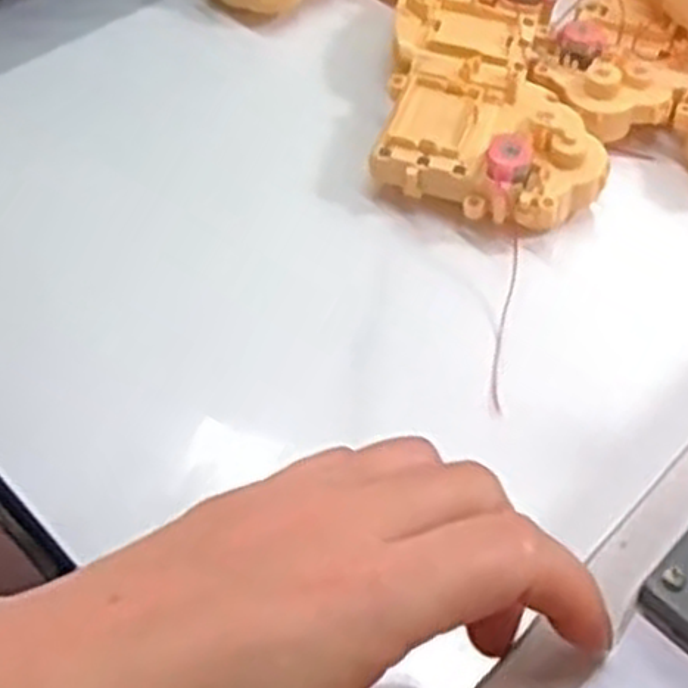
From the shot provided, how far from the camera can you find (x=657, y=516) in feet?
0.981

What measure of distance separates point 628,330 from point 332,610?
229 mm

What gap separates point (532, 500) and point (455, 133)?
16.0 centimetres

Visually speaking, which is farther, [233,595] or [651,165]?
[651,165]

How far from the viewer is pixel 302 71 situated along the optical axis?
0.518 m

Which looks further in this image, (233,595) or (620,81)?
(620,81)

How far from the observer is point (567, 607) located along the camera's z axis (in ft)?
0.835

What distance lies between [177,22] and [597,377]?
0.281 metres

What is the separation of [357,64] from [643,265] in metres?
0.180

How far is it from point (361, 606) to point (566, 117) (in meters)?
0.280

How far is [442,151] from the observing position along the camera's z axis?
0.442 metres

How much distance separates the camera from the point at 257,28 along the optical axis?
0.535 metres

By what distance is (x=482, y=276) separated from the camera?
433 mm

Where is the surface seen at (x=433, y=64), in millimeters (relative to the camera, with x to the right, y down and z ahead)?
(41, -127, 473)

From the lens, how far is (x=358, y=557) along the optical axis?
24.2 cm

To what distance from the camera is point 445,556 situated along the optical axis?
0.801 ft

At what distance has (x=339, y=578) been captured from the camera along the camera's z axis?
0.239 meters

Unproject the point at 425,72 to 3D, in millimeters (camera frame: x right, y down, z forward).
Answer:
(37, -121, 467)

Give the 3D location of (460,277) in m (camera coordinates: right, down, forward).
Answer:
(0.049, -0.028, 0.434)

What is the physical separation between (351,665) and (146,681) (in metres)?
0.041
